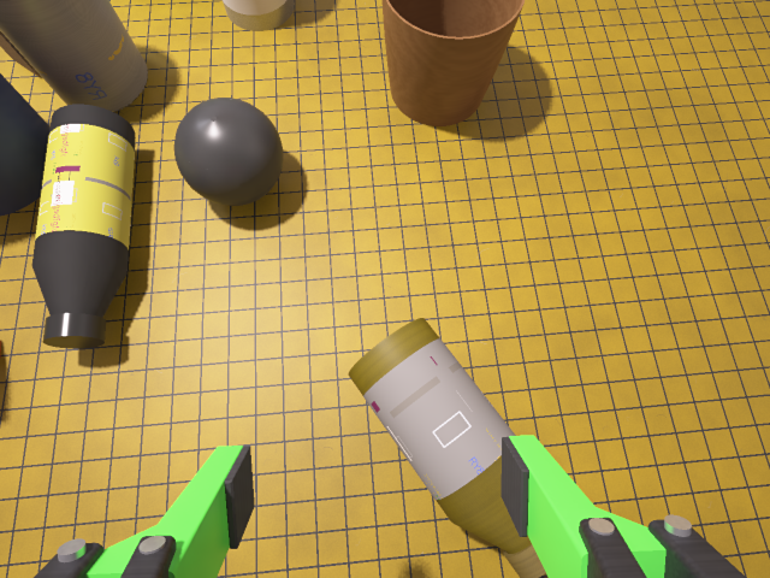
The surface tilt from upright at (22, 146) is 2°.
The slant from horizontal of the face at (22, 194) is 87°.
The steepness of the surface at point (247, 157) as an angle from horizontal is 49°.
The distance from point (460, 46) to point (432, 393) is 0.198 metres.
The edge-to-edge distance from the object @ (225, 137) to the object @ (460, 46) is 0.090 metres.
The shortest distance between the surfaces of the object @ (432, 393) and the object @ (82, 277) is 0.145 metres.
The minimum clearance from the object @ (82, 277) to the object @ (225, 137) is 0.035 metres.
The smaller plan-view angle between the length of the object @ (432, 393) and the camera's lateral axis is 54°.
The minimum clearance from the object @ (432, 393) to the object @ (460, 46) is 0.154 metres.
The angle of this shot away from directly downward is 19°.
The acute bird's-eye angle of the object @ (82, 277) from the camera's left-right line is 83°.
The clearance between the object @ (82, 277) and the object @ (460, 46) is 0.180 metres.
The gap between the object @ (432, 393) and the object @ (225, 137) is 0.127 metres.
